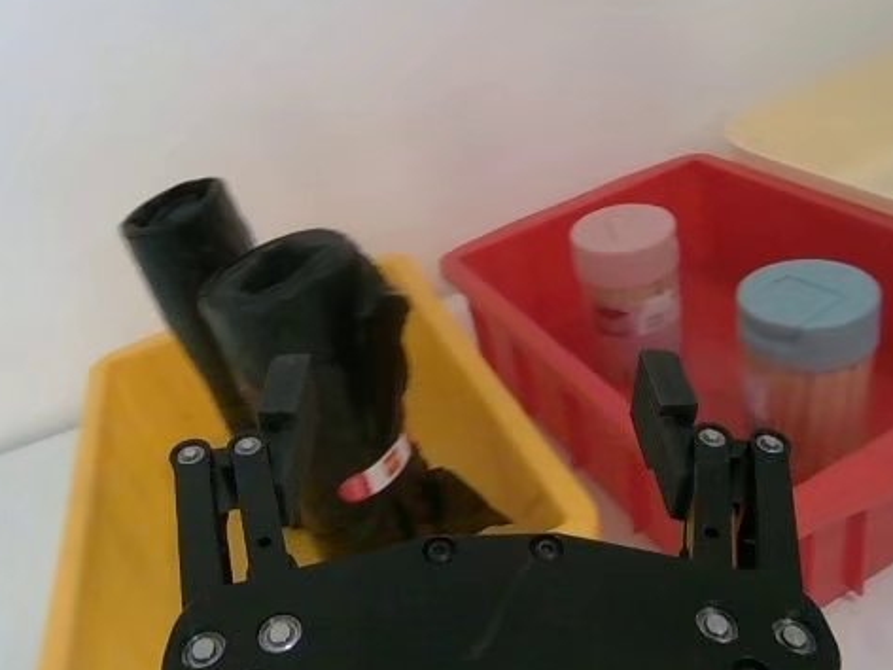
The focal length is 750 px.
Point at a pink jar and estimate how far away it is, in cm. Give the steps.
Position in the image: (627, 246)
Edge pixels: (589, 298), (678, 285)
Size in the image = √((678 − 589)² + (298 − 285)²) = 90 px
Real size ≈ 4.3 cm
Distance = focal length × real size / size in the image = 750 × 4.3 / 90 = 35.8 cm
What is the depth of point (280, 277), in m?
0.21
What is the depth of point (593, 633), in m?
0.10
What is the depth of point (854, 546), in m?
0.25
